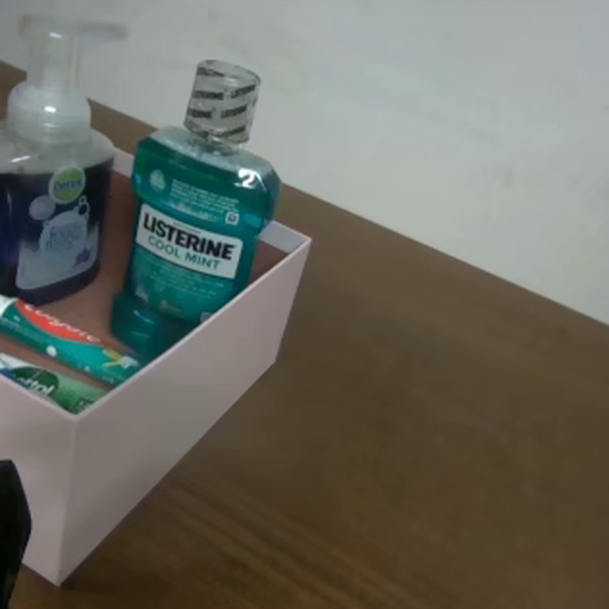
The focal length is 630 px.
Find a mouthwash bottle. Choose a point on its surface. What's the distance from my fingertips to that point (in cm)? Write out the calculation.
Where the fingertips would meet: at (324, 495), depth ≈ 9.5 cm
Mouthwash bottle: at (205, 182), depth ≈ 31.0 cm
Ahead = object depth − fingertip depth = 31.0 − 9.5 = 21.5 cm
Right of the fingertips ≈ -5.9 cm
Down from the fingertips ≈ -7.6 cm
Distance = √(ahead² + right² + down²) = √(21.5² + (-5.9)² + (-7.6)²) = 23.6 cm
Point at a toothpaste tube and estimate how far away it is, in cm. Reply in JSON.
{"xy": [12, 317], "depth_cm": 34.3}
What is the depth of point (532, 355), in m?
0.509
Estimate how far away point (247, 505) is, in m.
0.303
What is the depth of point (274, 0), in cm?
61.5
